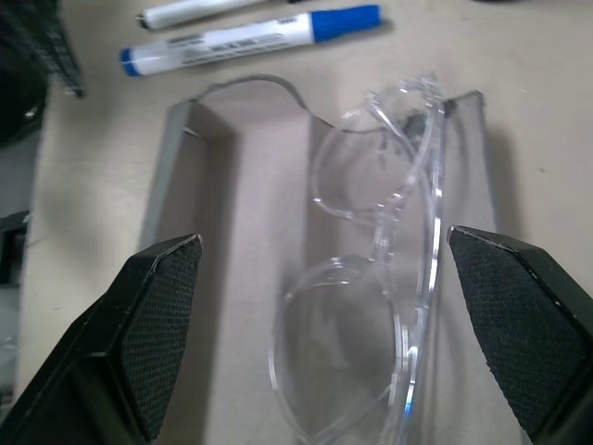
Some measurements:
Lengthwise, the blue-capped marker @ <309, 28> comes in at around 13 centimetres.
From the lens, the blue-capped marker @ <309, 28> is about 17 centimetres away.
